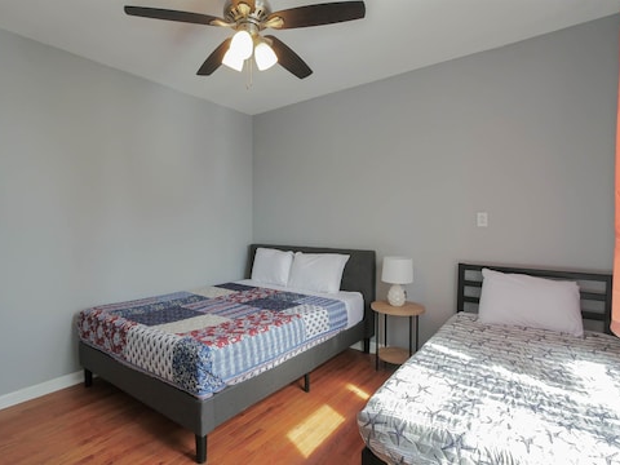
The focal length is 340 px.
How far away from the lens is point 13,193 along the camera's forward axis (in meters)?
2.28

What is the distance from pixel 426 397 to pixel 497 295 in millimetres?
1460

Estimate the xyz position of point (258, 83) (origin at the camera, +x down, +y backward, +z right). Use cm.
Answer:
(-151, -338, -54)

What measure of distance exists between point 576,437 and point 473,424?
0.33 meters

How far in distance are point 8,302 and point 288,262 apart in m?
2.48

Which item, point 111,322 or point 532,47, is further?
point 532,47

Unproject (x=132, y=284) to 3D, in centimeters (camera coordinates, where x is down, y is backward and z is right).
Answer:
(50, -306, -171)

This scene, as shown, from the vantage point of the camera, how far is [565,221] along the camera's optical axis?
8.89ft

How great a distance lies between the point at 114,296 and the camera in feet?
9.54

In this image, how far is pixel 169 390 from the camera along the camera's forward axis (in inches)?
75.8

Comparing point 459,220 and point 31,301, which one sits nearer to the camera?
point 31,301

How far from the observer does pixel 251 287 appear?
142 inches

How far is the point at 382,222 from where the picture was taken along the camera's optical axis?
11.5 feet

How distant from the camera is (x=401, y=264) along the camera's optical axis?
9.92 feet

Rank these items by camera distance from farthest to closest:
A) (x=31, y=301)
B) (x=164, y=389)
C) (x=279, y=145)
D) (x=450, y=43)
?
(x=279, y=145) > (x=450, y=43) > (x=31, y=301) > (x=164, y=389)

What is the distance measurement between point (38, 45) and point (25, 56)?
5.5 inches

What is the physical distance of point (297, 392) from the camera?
2661 millimetres

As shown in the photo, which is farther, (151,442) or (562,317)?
(562,317)

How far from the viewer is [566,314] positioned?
2.47m

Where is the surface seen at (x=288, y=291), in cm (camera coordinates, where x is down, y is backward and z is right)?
(60, -344, -24)

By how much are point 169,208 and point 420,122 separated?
2620 mm

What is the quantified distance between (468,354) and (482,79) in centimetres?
226

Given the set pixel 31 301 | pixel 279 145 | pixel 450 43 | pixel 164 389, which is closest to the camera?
pixel 164 389
